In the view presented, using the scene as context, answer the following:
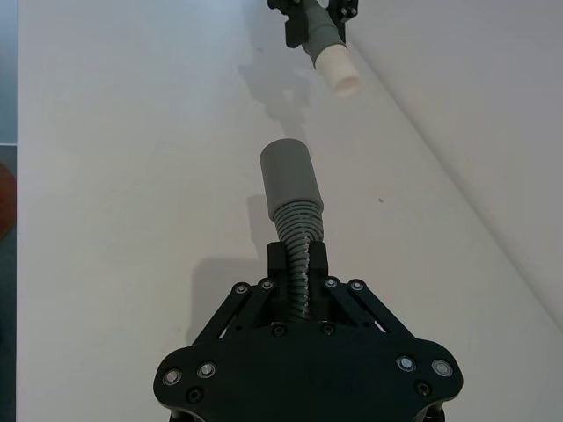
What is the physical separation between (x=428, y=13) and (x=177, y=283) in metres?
0.513

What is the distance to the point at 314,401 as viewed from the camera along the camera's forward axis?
0.093 meters

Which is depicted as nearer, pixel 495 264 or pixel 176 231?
pixel 176 231

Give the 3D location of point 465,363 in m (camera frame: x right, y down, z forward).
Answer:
(0.159, 0.133, 0.298)

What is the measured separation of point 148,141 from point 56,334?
17.4cm

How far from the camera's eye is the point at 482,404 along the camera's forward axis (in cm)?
27.8

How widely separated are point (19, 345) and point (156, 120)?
0.211m

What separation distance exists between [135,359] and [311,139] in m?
0.292

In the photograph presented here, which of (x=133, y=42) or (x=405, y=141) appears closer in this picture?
(x=133, y=42)

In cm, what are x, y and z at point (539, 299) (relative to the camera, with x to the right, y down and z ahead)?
(30.0, 10.4, 40.0)

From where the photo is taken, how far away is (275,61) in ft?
1.501

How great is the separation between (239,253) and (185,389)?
0.174 meters

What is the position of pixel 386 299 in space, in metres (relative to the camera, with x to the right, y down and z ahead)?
(0.092, 0.079, 0.308)

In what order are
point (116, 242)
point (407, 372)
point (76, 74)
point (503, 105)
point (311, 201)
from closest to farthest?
point (407, 372), point (311, 201), point (116, 242), point (76, 74), point (503, 105)

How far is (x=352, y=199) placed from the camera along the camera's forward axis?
1.252 ft

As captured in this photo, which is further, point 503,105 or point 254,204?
point 503,105

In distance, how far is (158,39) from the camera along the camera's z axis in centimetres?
39.0

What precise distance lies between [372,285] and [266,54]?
1.085 feet

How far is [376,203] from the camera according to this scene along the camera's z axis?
0.396 m

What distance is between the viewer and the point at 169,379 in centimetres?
10.2

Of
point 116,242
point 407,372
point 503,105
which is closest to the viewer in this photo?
point 407,372

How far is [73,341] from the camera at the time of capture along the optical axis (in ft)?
0.616

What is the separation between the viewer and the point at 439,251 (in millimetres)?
387
